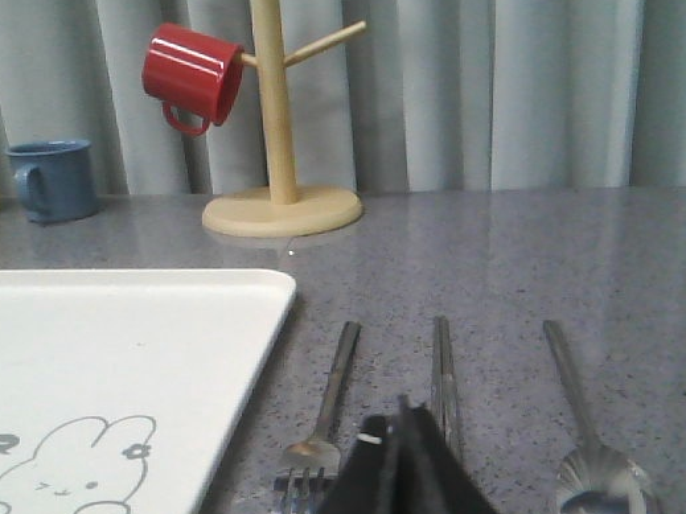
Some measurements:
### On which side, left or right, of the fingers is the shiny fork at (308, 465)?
Left

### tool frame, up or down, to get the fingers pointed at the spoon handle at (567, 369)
Down

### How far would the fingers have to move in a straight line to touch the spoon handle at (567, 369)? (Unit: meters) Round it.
0.23 meters

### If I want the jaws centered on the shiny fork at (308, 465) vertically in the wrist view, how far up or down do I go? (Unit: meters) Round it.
Down: 0.09 meters

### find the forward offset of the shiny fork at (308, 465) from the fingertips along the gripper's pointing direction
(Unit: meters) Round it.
0.12 meters

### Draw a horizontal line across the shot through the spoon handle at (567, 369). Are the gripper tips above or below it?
Below

